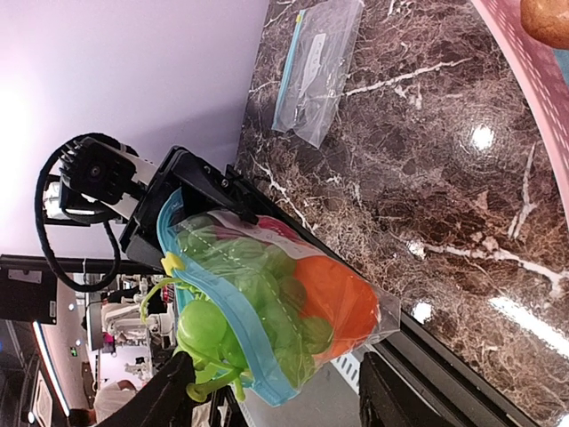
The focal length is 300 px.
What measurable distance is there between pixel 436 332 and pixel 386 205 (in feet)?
0.45

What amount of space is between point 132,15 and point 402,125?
63.0 centimetres

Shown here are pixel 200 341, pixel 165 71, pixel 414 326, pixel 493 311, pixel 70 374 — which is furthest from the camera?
pixel 70 374

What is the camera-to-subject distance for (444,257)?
0.23m

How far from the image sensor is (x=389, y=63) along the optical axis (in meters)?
0.29

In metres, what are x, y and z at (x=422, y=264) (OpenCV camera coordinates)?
(0.134, 0.046, 0.254)

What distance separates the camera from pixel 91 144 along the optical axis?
16.8 cm

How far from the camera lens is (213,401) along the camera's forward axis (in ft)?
2.41

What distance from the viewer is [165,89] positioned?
0.63 meters

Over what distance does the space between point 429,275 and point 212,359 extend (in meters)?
0.21

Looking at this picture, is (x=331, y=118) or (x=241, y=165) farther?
(x=241, y=165)

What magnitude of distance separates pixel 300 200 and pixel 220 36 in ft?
1.55

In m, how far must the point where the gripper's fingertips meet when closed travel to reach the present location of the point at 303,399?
0.39

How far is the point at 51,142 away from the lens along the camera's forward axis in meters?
0.56

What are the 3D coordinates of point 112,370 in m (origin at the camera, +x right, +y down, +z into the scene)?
(-2.109, 2.015, 3.189)

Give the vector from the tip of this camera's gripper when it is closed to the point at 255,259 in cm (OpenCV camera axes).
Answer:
(-1.0, -3.1, 4.5)

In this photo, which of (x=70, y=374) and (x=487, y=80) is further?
(x=70, y=374)

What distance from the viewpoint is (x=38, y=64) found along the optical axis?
0.48 m

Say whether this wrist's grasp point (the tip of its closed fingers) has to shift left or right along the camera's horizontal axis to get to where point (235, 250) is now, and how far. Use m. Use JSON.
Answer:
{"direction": "left", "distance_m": 0.021}

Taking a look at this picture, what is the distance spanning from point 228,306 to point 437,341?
21.3 centimetres

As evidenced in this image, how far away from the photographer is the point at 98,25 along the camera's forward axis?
1.676 feet

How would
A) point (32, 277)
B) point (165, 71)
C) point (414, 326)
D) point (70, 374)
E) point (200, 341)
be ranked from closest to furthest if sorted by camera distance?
point (200, 341), point (414, 326), point (165, 71), point (32, 277), point (70, 374)

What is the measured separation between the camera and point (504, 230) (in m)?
0.18

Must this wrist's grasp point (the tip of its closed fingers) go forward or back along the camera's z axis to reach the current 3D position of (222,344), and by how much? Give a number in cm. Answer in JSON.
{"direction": "forward", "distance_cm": 1.8}

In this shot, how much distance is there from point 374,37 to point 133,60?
532 millimetres

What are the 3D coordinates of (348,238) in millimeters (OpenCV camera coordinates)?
(86, 29, 350)

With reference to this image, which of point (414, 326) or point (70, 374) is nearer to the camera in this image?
point (414, 326)
